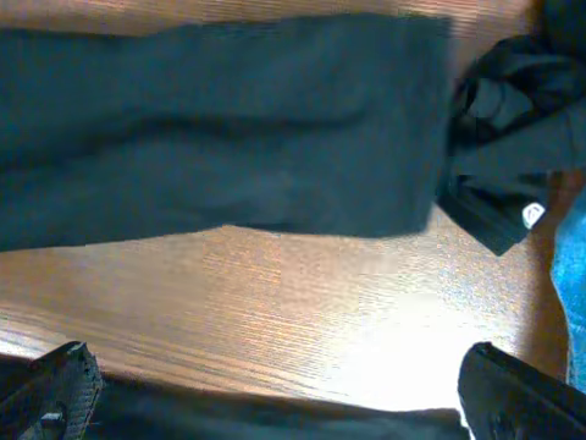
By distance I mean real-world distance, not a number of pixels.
The point at <106, 29> and the point at <270, 93>: distance? Answer: 12.9 cm
how far away is the point at <182, 37> from the point at <294, 171> Answer: 11.5 cm
In this picture, how far from the camera is the point at <65, 229>? Answer: 28.3 cm
What's the camera's distance to the point at <338, 17>? Answer: 25.0 cm
Find the depth of the point at <206, 165>. Answer: 25.8 cm
Depth of the point at <106, 29> from the viewer? Answer: 27.2 cm
What is the depth value of the point at <182, 37>? Answer: 25.5 cm
